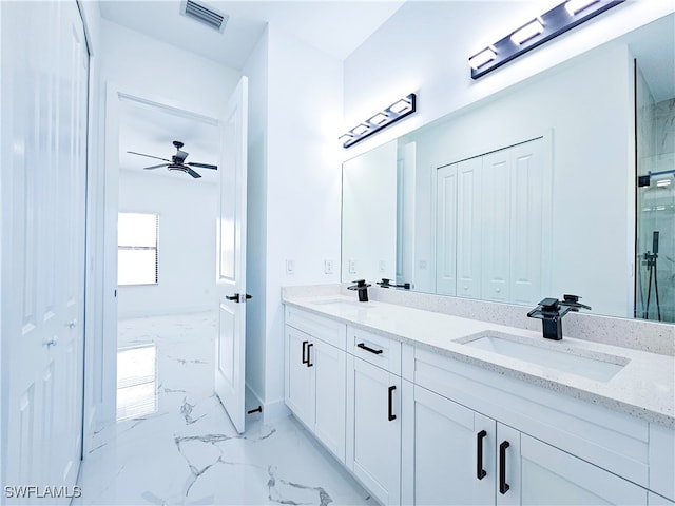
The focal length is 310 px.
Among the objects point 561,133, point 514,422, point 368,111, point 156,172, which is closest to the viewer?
point 514,422

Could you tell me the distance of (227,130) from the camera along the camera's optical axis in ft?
8.07

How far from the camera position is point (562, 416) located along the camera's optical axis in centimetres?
81

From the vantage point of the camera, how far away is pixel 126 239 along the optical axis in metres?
5.89

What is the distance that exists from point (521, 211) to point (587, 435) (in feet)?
3.23

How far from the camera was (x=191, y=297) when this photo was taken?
6.42m

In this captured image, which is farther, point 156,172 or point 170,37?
point 156,172

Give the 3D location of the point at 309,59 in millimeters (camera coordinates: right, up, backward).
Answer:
(-225, 1557, -2490)

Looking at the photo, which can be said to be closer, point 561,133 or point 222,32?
point 561,133

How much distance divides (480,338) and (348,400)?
2.40 ft

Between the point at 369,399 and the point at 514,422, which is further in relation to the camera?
the point at 369,399

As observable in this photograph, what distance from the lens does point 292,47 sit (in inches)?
94.3

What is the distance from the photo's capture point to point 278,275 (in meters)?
2.32

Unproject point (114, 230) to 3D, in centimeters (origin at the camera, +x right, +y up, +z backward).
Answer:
(-161, 16, -223)

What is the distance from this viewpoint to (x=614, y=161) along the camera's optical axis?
1.17m

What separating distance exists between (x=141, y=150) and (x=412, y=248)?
15.2ft

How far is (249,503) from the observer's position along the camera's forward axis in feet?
4.87

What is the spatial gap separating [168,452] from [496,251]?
2.21 metres

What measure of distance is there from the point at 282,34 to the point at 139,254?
17.4 feet

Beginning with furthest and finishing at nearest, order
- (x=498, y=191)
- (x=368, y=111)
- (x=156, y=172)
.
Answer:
1. (x=156, y=172)
2. (x=368, y=111)
3. (x=498, y=191)

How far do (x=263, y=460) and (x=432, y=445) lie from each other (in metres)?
1.14

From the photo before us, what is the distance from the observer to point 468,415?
1.02 meters

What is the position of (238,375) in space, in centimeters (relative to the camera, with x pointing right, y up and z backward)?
(-66, -82, -206)
